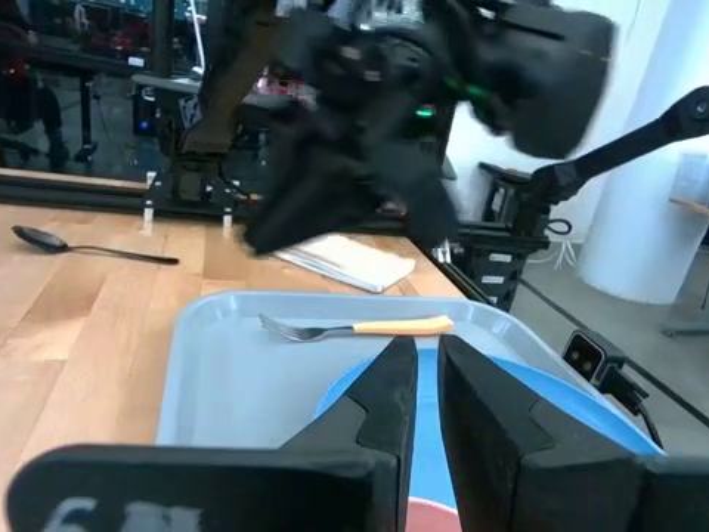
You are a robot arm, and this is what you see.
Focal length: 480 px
How much farther away does the spot at pixel column 87, row 136 sit than the spot at pixel column 77, row 420 (inches)? Reply in plain English. -> About 111.7 inches further away.
How much farther away does the spot at pixel column 197, row 188 sit than the spot at pixel column 482, row 330 (inches)? Reply in plain English. -> About 7.6 inches further away.
How much farther away does the spot at pixel column 74, row 148 sit than the spot at pixel column 312, row 345 (inches)? Reply in plain English. -> About 106.4 inches further away.
